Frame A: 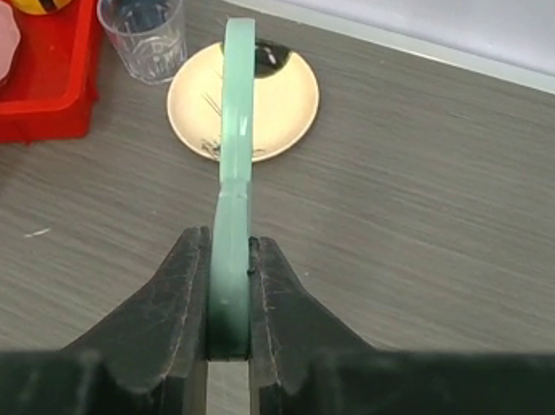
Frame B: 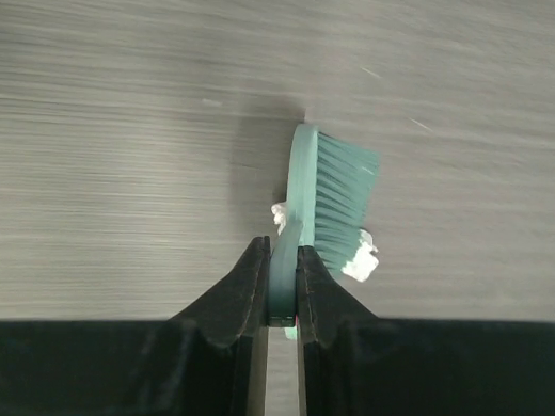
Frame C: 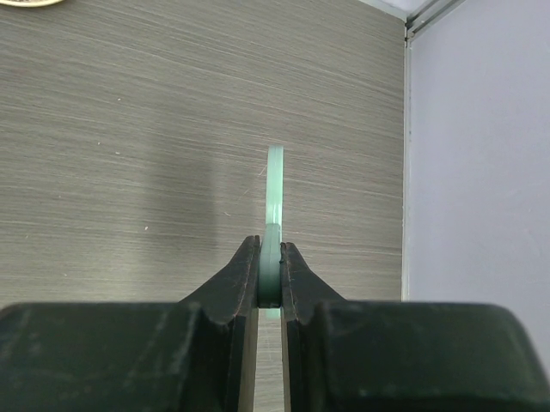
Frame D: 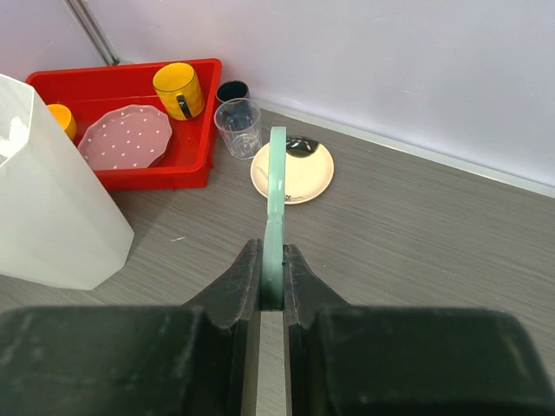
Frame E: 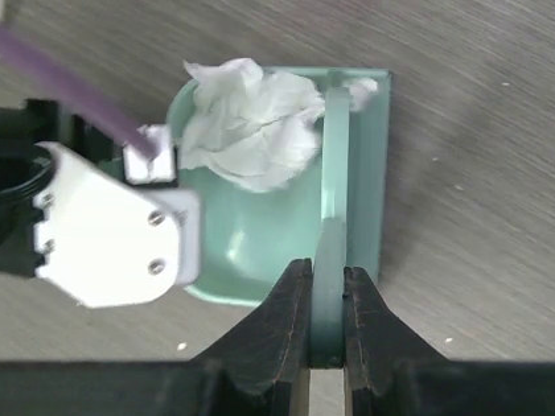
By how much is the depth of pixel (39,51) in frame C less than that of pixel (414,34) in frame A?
308 millimeters.
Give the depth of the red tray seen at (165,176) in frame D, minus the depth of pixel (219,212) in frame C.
153 millimeters.
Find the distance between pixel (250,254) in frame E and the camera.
329 millimeters.
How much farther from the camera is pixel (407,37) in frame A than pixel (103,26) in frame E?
311 millimeters.
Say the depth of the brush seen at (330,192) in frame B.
266 millimeters.
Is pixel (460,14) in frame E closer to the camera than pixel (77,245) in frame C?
Yep.
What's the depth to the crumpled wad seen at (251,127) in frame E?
299 millimeters.
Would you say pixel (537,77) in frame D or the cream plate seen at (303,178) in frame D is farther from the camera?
The cream plate seen at (303,178) in frame D.
